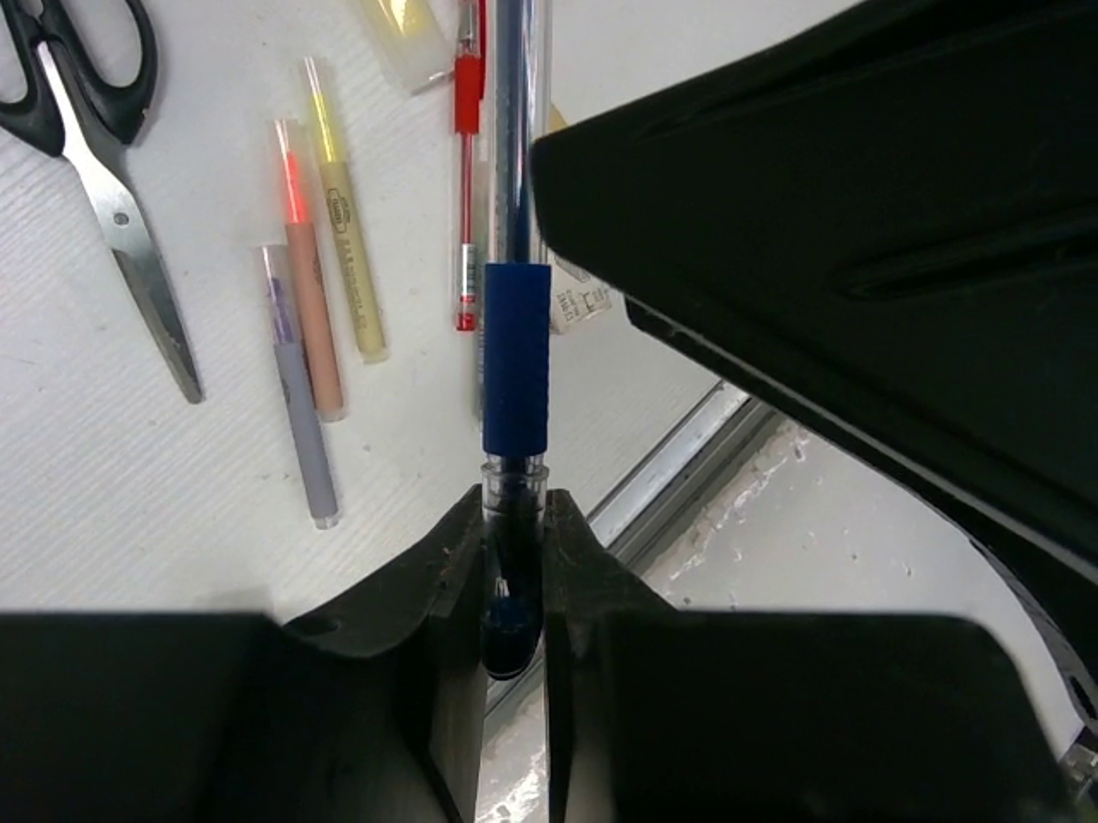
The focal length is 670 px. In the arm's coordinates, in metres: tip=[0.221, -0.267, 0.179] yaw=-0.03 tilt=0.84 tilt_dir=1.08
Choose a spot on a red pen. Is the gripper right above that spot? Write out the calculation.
Red pen: pixel (464, 278)
Spot straight below the gripper: (366, 409)
Error right in the picture ≈ 0.042 m
Error up in the picture ≈ 0.056 m
Picture right, in the arm's axes = (cos(yaw), sin(yaw)) = (cos(-0.03), sin(-0.03)) = (1.000, -0.030)
Picture up, in the arm's axes = (-sin(yaw), cos(yaw)) = (0.030, 1.000)
Move = error right · picture right + error up · picture up = 0.042 · (1.000, -0.030) + 0.056 · (0.030, 1.000) = (0.044, 0.055) m
Goal = tip + move = (0.221, -0.267) + (0.044, 0.055) = (0.265, -0.212) m
Distance to move = √(0.044² + 0.055²) = 0.070 m
Lined up (within 0.02 m)? 0.070 ≥ 0.02, so no
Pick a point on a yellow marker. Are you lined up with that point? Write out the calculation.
Yellow marker: pixel (345, 222)
Spot straight below the gripper: (366, 409)
Error right in the picture ≈ -0.008 m
Error up in the picture ≈ 0.077 m
Picture right, in the arm's axes = (cos(yaw), sin(yaw)) = (cos(-0.03), sin(-0.03)) = (1.000, -0.030)
Picture up, in the arm's axes = (-sin(yaw), cos(yaw)) = (0.030, 1.000)
Move = error right · picture right + error up · picture up = -0.008 · (1.000, -0.030) + 0.077 · (0.030, 1.000) = (-0.006, 0.077) m
Goal = tip + move = (0.221, -0.267) + (-0.006, 0.077) = (0.215, -0.190) m
Distance to move = √((-0.006)² + 0.077²) = 0.077 m
Lined up (within 0.02 m)? 0.077 ≥ 0.02, so no
